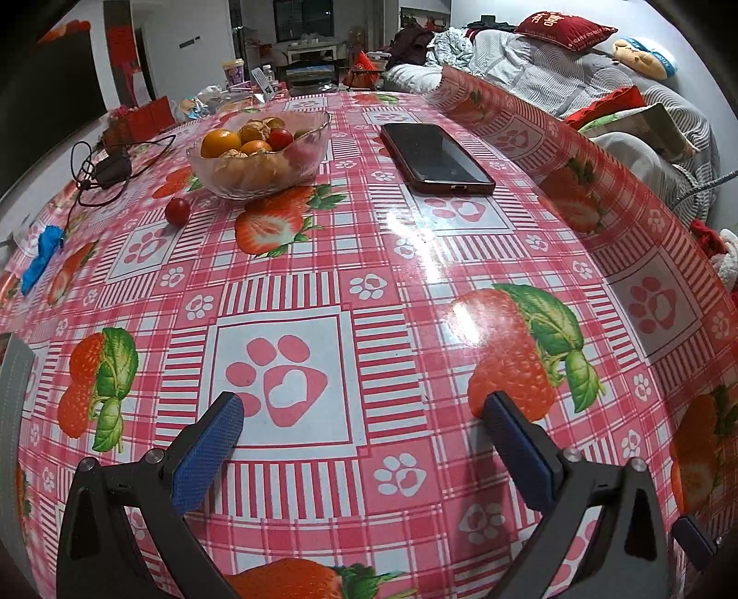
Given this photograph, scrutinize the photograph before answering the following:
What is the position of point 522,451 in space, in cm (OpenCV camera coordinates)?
(5.1, 4.4, 7.2)

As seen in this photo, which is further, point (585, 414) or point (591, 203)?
point (591, 203)

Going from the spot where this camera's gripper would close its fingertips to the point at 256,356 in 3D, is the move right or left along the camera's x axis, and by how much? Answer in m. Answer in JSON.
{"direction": "left", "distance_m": 0.048}

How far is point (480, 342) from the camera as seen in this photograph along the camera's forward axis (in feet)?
0.414

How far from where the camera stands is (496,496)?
86 mm

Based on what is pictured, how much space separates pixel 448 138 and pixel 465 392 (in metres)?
0.268

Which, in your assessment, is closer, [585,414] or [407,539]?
[407,539]

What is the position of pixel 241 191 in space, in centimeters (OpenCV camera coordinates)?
(-9.0, -9.2, 18.5)

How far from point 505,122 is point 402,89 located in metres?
1.853

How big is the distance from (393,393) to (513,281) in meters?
0.098

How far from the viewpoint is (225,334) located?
130mm

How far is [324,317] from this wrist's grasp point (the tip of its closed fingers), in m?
0.038

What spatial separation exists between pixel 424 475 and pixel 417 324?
0.069 meters

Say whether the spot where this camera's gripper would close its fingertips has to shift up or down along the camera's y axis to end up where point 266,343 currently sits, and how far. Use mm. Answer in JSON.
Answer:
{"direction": "up", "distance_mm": 21}

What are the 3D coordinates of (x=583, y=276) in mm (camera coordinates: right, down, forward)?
(154, -26, 150)

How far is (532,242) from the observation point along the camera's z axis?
16.9cm

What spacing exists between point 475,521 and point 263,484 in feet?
0.274

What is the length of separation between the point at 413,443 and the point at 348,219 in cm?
14.0

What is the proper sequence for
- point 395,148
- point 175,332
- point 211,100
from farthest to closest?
point 211,100 > point 395,148 > point 175,332

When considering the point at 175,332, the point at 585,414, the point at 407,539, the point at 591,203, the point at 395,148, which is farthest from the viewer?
the point at 395,148

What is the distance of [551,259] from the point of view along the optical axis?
160 millimetres

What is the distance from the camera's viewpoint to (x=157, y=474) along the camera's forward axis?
0.055 metres

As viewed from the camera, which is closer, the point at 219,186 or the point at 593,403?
the point at 593,403

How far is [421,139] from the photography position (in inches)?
9.79

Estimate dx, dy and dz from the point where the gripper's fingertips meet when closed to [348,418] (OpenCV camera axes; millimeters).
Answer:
(-5, 7, -23)

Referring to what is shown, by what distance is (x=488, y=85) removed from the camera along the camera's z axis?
0.264 meters

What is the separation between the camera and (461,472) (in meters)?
0.093
